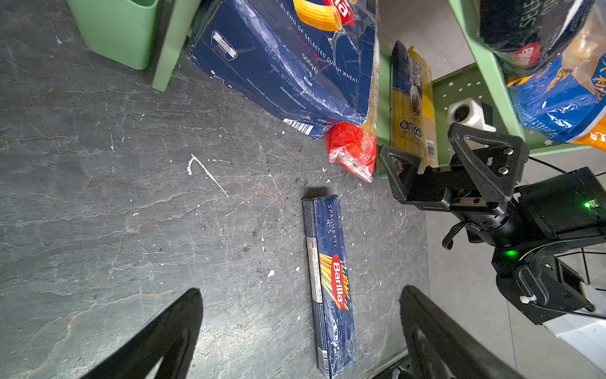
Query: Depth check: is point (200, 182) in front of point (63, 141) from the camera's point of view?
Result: no
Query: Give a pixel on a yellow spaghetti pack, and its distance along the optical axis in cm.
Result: (411, 108), 37 cm
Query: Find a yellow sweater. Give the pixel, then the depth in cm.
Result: I don't see the yellow sweater anywhere in the frame.
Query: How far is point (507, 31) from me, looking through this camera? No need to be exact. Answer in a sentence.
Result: The estimated depth of point (507, 31) from the camera is 14 cm.
